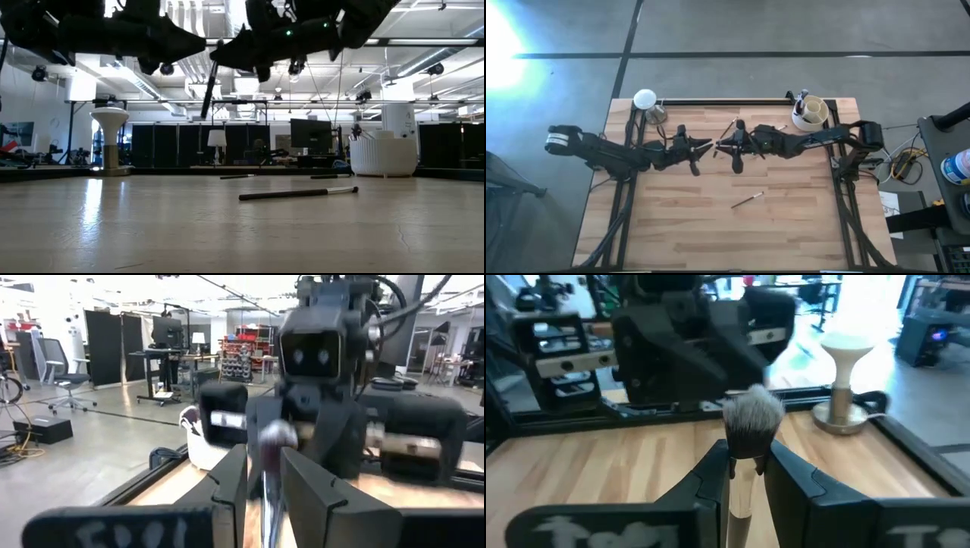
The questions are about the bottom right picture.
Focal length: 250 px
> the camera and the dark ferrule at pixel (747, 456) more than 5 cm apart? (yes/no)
Yes.
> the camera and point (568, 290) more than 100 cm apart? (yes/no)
Yes.
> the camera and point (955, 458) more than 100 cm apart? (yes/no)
Yes.
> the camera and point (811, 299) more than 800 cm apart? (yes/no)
No.
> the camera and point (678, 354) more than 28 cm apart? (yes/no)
No.
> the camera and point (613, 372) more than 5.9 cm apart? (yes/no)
Yes.
